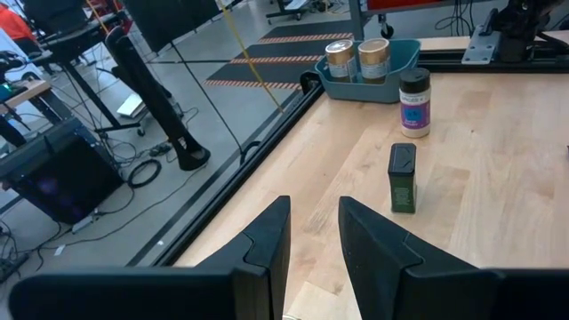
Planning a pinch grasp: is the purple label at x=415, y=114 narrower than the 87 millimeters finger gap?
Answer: Yes.
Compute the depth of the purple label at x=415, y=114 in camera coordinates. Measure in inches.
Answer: 18.3 inches.
